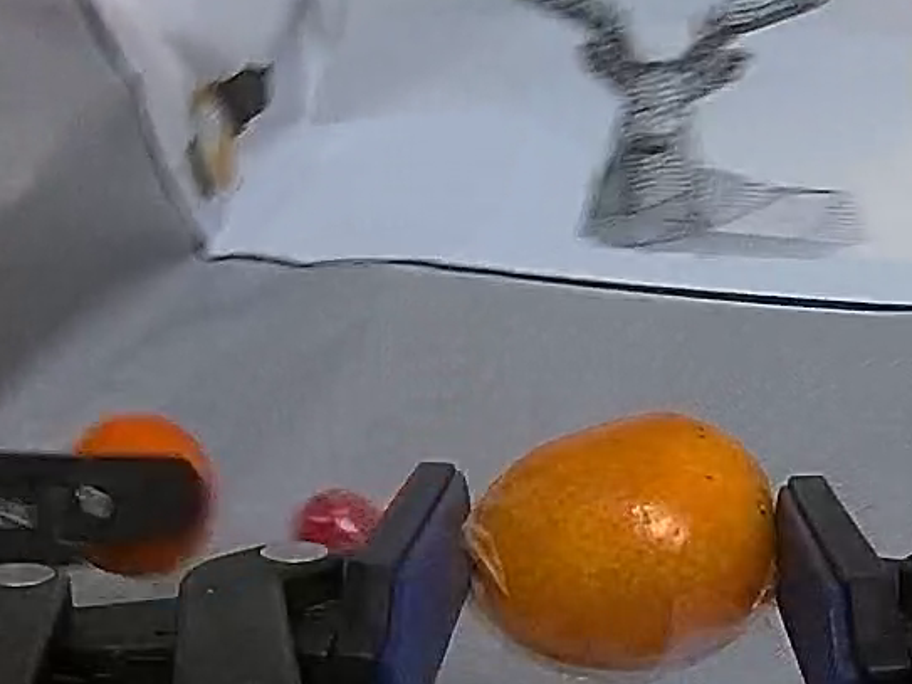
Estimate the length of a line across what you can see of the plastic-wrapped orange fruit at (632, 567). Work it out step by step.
Real size: about 2.8 cm
Opposite edges: (594, 429), (658, 662)
Size in the image = sqrt((658 - 594)^2 + (662 - 429)^2) = 242 px
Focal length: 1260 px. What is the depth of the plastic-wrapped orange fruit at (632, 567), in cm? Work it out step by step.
Distance from the camera = focal length * real size / size in the image = 1260 * 2.8 / 242 = 14.6 cm
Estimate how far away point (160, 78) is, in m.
0.52
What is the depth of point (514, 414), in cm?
45.9
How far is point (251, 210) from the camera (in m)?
0.59
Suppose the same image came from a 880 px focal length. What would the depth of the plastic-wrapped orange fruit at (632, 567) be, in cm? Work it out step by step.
Distance from the camera = focal length * real size / size in the image = 880 * 2.8 / 242 = 10.2 cm
